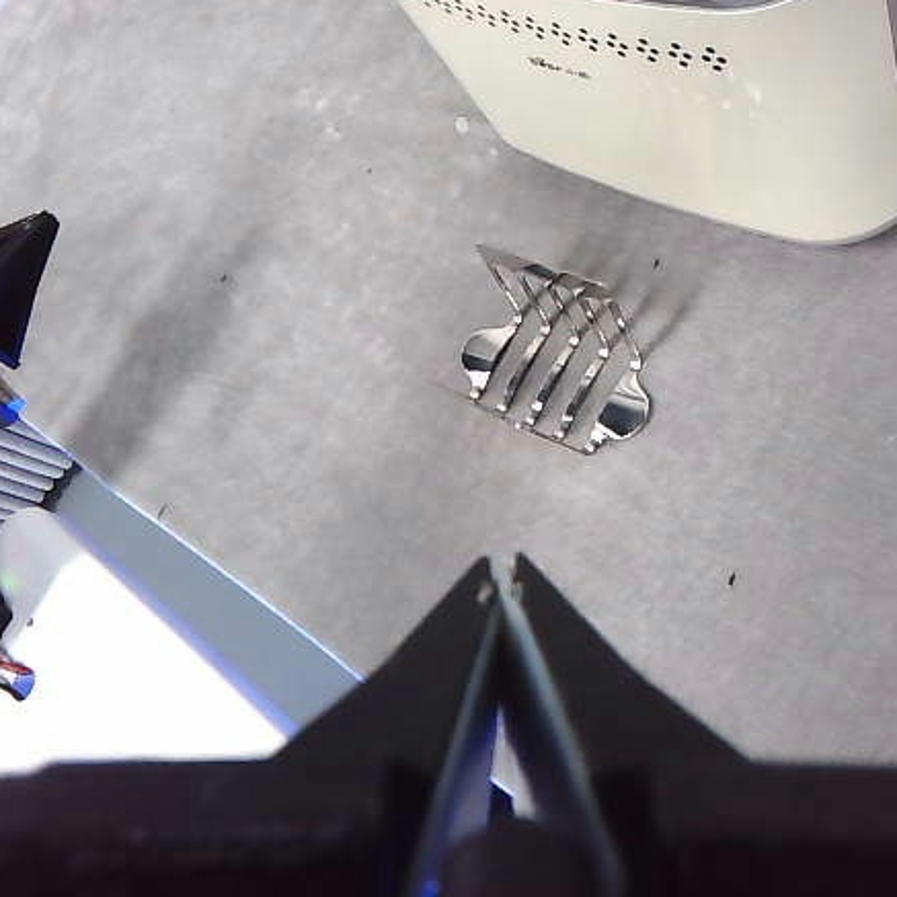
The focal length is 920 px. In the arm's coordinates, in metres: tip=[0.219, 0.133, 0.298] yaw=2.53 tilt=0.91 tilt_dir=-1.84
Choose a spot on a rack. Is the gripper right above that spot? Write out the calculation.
Rack: at (559, 347)
Going straight down, the gripper lands at: (795, 792)
Error right in the image ≈ -0.087 m
Error up in the image ≈ 0.213 m
Image right, in the arm's axes = (cos(yaw), sin(yaw)) = (cos(2.53), sin(2.53)) = (-0.819, 0.574)
Image up, in the arm's axes = (-sin(yaw), cos(yaw)) = (-0.574, -0.819)
Move = error right × image right + error up × image up = -0.087 × (-0.819, 0.574) + 0.213 × (-0.574, -0.819) = (-0.051, -0.224) m
Goal = tip + move = (0.219, 0.133) + (-0.051, -0.224) = (0.168, -0.091) m
Distance to move = √((-0.051)² + (-0.224)²) = 0.230 m
Lined up (within 0.02 m)? 0.230 ≥ 0.02, so no
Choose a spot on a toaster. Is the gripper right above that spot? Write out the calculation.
Toaster: at (713, 79)
Going straight down, the gripper lands at: (795, 792)
Error right in the image ≈ 0.022 m, ignoring height (the point only appears left of the landing spot because of the viewpoint)
Error up in the image ≈ 0.222 m
Image right, in the arm's axes = (cos(yaw), sin(yaw)) = (cos(2.53), sin(2.53)) = (-0.819, 0.574)
Image up, in the arm's axes = (-sin(yaw), cos(yaw)) = (-0.574, -0.819)
Move = error right × image right + error up × image up = 0.022 × (-0.819, 0.574) + 0.222 × (-0.574, -0.819) = (-0.145, -0.169) m
Goal = tip + move = (0.219, 0.133) + (-0.145, -0.169) = (0.074, -0.036) m
Distance to move = √((-0.145)² + (-0.169)²) = 0.223 m
Lined up (within 0.02 m)? 0.223 ≥ 0.02, so no
